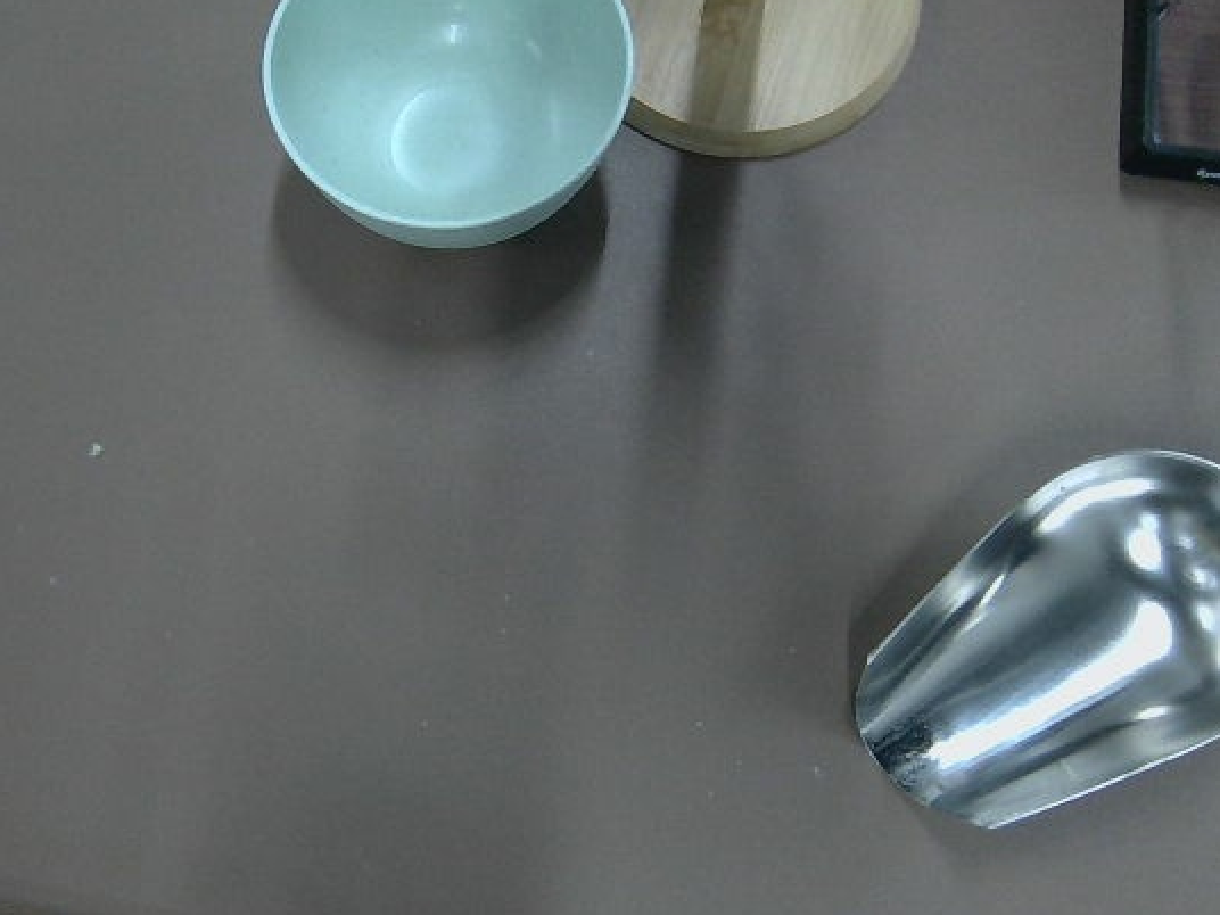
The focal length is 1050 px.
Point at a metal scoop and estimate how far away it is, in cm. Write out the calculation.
Pixel: (1064, 665)
Edge pixels: (1009, 515), (1120, 780)
Size in the image = sqrt((1120 - 1009)^2 + (780 - 515)^2) = 287 px
Physical size ≈ 9.2 cm
Depth = focal length * physical size / size in the image = 1050 * 9.2 / 287 = 33.7 cm
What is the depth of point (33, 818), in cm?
37.9
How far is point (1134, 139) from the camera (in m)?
0.41
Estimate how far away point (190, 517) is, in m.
0.40
